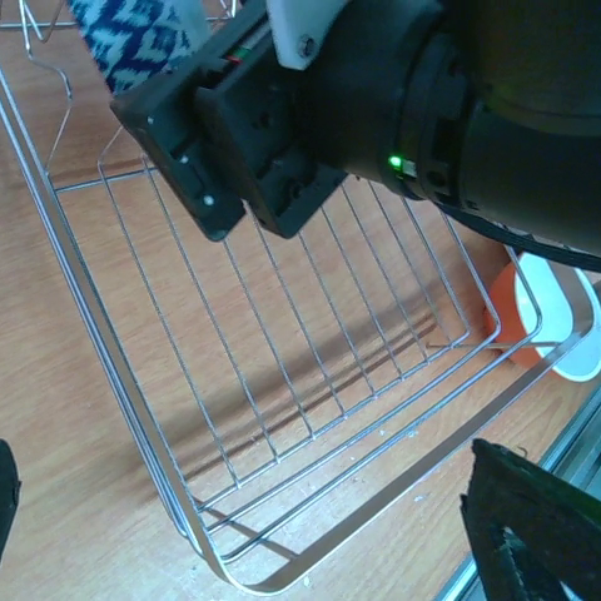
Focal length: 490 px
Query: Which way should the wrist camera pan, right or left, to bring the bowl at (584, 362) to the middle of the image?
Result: right
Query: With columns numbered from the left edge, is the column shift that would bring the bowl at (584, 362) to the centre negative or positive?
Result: negative
